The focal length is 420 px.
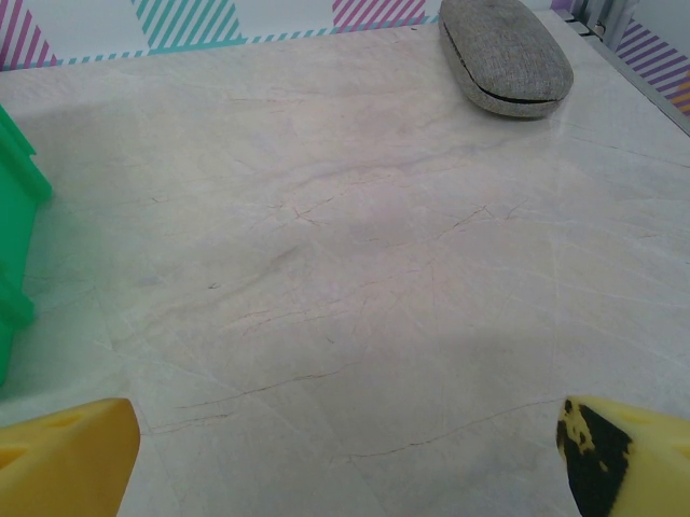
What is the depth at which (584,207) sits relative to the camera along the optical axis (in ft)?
0.727

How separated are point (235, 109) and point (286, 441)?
0.235 m

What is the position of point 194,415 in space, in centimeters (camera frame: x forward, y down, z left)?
(16.4, 6.1, 5.7)

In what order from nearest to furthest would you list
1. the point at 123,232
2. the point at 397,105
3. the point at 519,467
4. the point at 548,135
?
the point at 519,467, the point at 123,232, the point at 548,135, the point at 397,105

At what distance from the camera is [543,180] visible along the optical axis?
9.31 inches

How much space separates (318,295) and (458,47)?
210 millimetres

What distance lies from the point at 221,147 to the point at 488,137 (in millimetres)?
170

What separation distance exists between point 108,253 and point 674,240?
0.935ft

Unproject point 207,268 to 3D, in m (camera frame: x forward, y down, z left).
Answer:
(0.211, 0.004, 0.066)

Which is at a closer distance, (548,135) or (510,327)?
(510,327)

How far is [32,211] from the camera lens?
0.782 ft

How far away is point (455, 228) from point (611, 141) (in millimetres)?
125

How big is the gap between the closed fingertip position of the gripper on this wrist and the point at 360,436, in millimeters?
70

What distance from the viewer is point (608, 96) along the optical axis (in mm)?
285

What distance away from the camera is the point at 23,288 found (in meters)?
0.210

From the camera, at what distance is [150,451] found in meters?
0.157

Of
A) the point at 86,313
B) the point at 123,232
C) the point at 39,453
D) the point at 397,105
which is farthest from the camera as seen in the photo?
the point at 397,105

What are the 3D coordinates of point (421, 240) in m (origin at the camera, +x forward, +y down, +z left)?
(0.214, -0.010, -0.041)

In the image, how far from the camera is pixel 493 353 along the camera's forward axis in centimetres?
17.3

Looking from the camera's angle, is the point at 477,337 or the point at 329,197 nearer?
the point at 477,337

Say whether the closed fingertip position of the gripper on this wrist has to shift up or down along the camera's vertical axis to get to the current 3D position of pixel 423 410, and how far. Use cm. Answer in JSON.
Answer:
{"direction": "down", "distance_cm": 2.2}

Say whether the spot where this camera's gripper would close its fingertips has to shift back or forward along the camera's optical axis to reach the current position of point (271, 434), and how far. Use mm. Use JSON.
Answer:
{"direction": "forward", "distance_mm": 65}

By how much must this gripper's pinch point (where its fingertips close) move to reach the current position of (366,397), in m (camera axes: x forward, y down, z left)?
(0.072, 0.019, -0.009)

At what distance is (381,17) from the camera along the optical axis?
40.2 centimetres

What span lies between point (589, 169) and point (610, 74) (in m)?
0.115

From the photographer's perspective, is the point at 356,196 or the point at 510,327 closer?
the point at 510,327

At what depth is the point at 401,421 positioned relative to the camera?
0.158m
